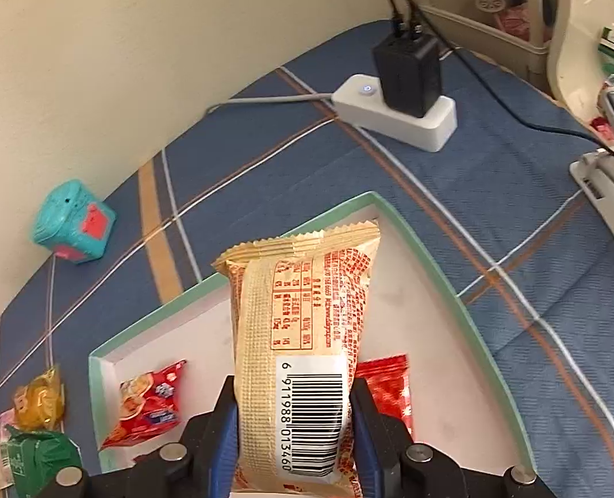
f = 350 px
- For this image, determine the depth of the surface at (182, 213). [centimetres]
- Around 35.8 centimetres.
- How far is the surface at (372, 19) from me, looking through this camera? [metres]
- It's 0.457 metres away.
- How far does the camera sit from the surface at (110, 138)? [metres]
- Its depth is about 0.413 metres.
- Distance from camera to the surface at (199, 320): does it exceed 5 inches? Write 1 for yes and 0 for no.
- 1
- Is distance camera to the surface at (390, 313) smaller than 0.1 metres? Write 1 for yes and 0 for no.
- 0
